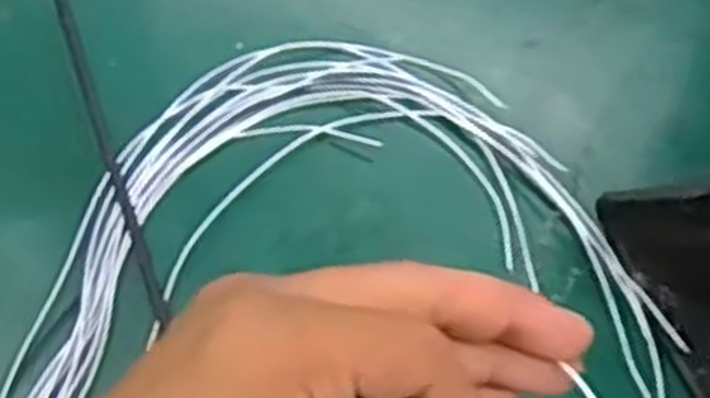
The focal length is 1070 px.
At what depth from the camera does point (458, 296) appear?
0.943 ft

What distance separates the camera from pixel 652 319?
0.394m

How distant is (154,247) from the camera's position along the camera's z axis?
37.1cm

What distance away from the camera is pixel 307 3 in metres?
0.433

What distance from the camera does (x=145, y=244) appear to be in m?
0.371

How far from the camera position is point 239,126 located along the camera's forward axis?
399 mm

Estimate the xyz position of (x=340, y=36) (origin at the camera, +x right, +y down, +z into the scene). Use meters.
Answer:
(-0.006, -0.065, 0.432)

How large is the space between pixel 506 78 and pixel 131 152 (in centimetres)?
15.0

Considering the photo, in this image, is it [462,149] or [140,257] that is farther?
[462,149]

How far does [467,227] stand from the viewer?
40.1 cm

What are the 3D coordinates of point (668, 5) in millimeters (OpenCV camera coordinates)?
(126, -80, 461)

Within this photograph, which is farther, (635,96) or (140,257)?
(635,96)

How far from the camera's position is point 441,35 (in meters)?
0.434

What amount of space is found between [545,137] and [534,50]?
0.141ft

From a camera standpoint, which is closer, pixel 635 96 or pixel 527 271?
pixel 527 271

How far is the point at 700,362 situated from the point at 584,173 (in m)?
0.076

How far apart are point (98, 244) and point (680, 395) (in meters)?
0.202

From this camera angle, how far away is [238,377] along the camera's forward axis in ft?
0.807

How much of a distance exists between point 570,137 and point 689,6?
3.48 inches

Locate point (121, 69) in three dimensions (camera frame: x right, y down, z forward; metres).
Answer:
(-0.091, -0.050, 0.407)

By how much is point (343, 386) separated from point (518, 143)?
0.183 meters
